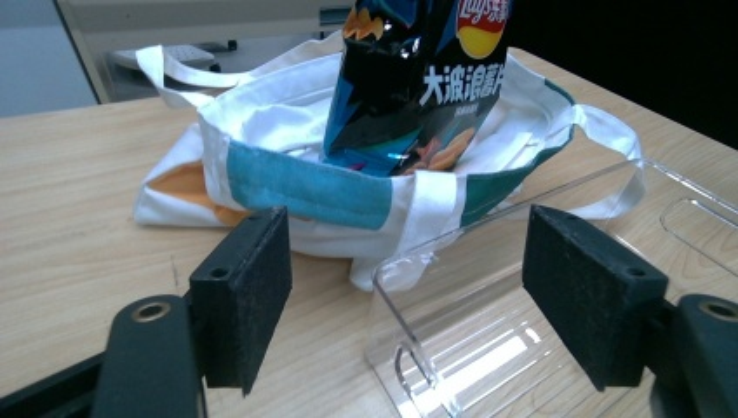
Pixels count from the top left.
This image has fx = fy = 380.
Which is nearer to us in this shot, the surface at (463,307) or the surface at (268,323)? Answer in a sentence.
=> I'd say the surface at (268,323).
For the log: distance between the chip bag near (418,79) and the surface at (521,117)? A rough figure will do. Answer in a sentence.
=> That's roughly 18 cm.
The chip bag near (418,79) — depth? A rough figure will do. Tell me briefly.
=> 21 cm from the camera.
Which of these is closer to the viewer: the surface at (150,317) or the surface at (521,117)? Tell me briefly.
=> The surface at (150,317), by the look of it.
Find the distance between the surface at (150,317) and the surface at (463,307). A rough figure will do. Tell me briefly.
=> About 23 cm.
Distance of the surface at (669,338) from the lens? A rough figure will do. Answer in a sentence.
=> I'd estimate 6 cm.
